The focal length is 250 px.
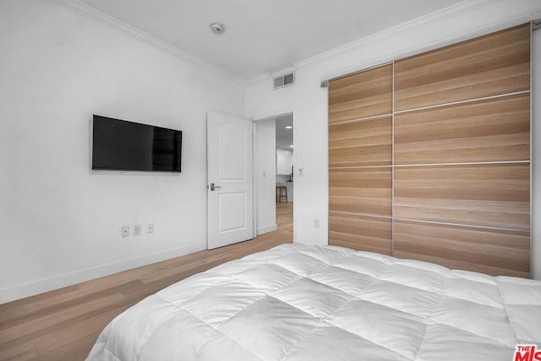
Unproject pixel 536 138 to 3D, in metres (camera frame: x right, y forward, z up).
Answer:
(2.28, 2.17, 0.36)

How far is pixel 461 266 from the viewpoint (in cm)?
237

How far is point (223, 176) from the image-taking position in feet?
12.6

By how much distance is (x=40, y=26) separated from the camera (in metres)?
2.28

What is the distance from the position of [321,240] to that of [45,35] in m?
3.66

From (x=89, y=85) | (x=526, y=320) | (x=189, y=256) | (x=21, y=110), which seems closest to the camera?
(x=526, y=320)

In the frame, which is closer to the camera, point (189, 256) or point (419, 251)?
point (419, 251)

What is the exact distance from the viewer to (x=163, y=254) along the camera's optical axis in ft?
10.4

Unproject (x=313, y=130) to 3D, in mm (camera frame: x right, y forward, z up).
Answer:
(609, 3532, 700)

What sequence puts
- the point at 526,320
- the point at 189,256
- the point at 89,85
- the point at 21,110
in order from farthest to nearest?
the point at 189,256, the point at 89,85, the point at 21,110, the point at 526,320

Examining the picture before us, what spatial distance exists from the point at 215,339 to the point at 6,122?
8.61 feet

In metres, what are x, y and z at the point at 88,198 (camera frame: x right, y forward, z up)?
(-1.85, 2.54, -0.18)

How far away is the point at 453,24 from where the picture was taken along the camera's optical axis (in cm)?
259

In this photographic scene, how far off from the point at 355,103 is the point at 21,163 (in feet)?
11.2

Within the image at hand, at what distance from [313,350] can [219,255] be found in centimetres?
286

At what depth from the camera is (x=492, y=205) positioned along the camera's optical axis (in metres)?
2.25

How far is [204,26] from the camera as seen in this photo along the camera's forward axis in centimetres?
284

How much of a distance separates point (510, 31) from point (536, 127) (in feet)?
2.84

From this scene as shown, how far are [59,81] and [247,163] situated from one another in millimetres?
2523

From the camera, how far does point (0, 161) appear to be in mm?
2062

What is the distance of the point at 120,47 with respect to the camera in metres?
2.81

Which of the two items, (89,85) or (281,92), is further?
(281,92)

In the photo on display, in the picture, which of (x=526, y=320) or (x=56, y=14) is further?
(x=56, y=14)
